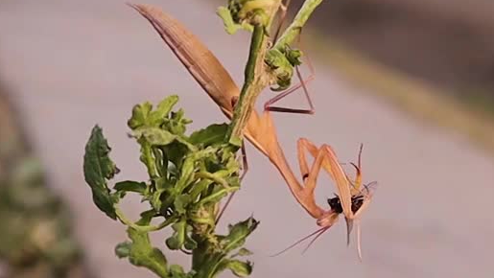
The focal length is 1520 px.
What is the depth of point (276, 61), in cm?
26.2
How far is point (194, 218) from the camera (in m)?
0.28
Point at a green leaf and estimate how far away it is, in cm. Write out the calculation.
Position in the image: (101, 172)
Opposite edges: (93, 127), (108, 218)
Apparent span = sqrt((108 - 93)^2 + (218 - 127)^2) = 92 px
Actual span ≈ 1.6 cm
Distance from the camera = focal length * actual span / apparent span = 1520 * 1.6 / 92 = 26.4 cm
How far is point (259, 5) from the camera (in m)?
0.26
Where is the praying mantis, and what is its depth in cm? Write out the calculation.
Position in the image: (269, 136)
Opposite edges: (141, 4), (362, 259)
Apparent span = sqrt((362 - 141)^2 + (259 - 4)^2) = 337 px
Actual span ≈ 5.9 cm
Distance from the camera = focal length * actual span / apparent span = 1520 * 5.9 / 337 = 26.6 cm
